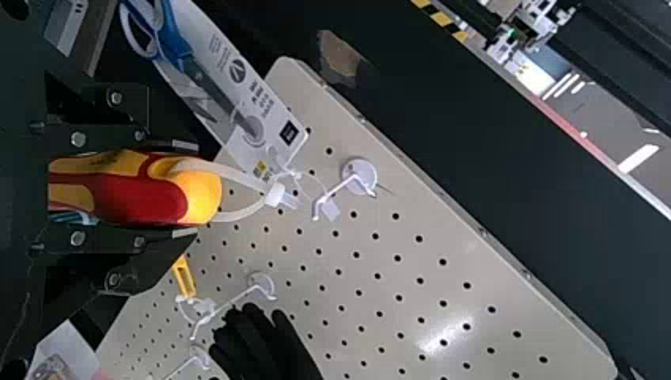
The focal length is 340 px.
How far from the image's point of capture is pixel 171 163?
0.404 feet

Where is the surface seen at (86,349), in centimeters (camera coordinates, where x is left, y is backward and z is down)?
(39.4, -53.5, 25.3)

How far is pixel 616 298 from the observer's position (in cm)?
28.3

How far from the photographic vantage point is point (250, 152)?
0.273 m

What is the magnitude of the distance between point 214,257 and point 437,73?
32.5cm

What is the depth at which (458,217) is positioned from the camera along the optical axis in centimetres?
29.4

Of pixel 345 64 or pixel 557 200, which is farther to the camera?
pixel 345 64

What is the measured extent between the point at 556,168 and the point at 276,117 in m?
0.230

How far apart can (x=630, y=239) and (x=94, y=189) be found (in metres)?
0.356

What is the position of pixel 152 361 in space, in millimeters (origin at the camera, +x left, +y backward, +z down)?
(277, -514, 263)

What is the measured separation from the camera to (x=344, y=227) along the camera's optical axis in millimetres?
339

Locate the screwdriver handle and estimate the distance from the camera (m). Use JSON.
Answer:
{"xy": [122, 198], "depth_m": 0.117}

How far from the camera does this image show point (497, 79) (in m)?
0.284

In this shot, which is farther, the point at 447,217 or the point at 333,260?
the point at 333,260

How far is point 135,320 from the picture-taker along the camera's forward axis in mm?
508

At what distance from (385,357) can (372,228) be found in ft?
0.454

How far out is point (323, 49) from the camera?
339 mm
